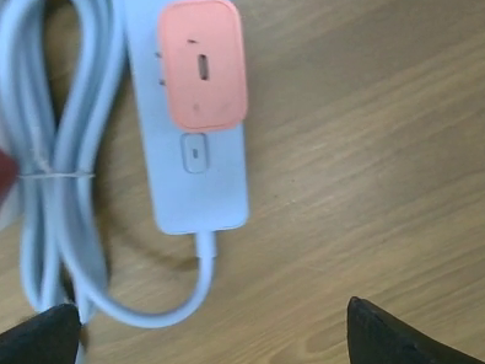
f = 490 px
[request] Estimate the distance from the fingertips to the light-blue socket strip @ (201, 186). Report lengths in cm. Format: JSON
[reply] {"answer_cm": 8.9}
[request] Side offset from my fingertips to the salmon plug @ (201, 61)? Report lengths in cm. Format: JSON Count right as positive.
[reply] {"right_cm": -0.3}
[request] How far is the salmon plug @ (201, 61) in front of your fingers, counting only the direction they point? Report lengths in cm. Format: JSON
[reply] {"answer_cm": 7.2}
